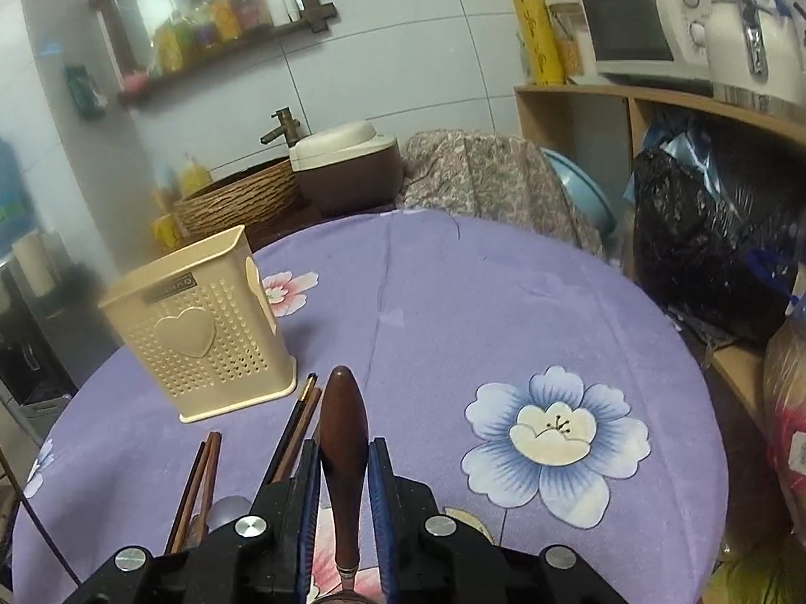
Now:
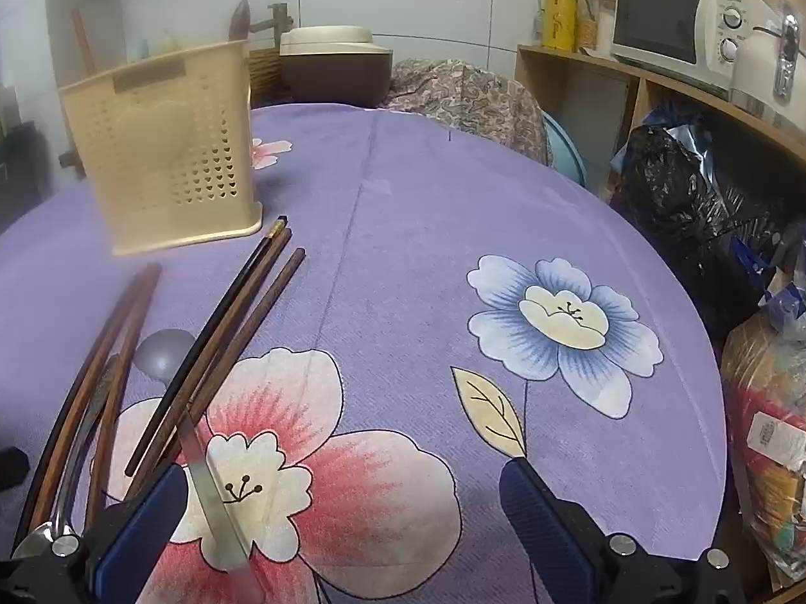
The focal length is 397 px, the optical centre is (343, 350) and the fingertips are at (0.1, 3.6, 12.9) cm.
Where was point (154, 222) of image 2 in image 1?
[207, 394]
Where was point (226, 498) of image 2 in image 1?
out of view
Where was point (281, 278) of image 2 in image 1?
[313, 443]
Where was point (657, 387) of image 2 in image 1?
[639, 484]
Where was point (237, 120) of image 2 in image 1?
[250, 310]
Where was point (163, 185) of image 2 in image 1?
[206, 368]
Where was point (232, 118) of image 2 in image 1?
[245, 310]
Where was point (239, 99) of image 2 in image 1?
[246, 293]
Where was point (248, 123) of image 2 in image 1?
[262, 303]
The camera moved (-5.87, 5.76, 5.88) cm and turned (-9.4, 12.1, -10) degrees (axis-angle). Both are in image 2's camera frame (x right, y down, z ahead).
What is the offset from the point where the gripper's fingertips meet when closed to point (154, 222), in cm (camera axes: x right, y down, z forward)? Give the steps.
Same point in image 1: (207, 394)
Lens distortion: too large to triangulate
Depth ≈ 27.9 cm
Right of the camera ≈ -15.1 cm
Down from the camera ≈ -10.3 cm
Offset = (right, down, depth) - fingertips = (-15.1, -10.3, 27.9) - (0.1, 3.6, 12.9) = (-15.2, -13.9, 15.0) cm
Between the fingers? no
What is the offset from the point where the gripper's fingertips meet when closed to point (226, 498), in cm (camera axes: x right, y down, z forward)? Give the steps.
Same point in image 1: out of view, so can't triangulate
Depth ≈ 15.1 cm
Right of the camera ≈ -4.9 cm
Down from the camera ≈ 6.1 cm
Offset = (right, down, depth) - fingertips = (-4.9, 6.1, 15.1) - (0.1, 3.6, 12.9) = (-5.0, 2.5, 2.2) cm
Between the fingers? no
